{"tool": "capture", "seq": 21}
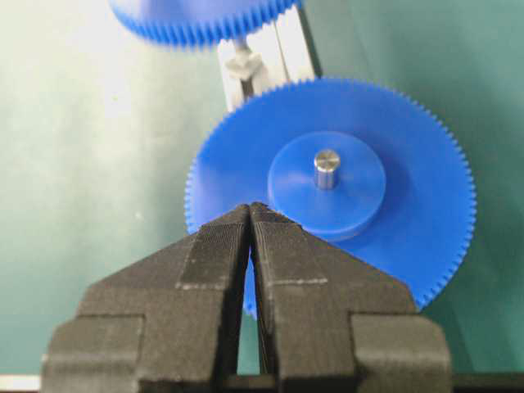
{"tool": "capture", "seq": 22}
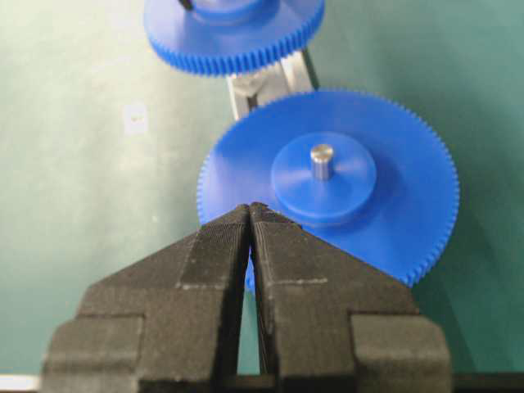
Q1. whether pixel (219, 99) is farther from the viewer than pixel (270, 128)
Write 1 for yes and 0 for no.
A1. 1

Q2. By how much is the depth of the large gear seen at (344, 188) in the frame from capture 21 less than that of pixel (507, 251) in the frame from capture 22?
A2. 61 millimeters

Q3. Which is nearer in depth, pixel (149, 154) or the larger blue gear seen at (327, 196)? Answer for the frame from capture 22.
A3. the larger blue gear seen at (327, 196)

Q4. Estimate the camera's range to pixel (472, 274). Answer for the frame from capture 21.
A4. 302 millimeters

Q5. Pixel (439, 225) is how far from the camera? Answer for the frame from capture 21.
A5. 262 millimeters

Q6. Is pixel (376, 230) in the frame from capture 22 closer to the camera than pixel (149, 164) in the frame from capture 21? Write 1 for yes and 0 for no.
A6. 1

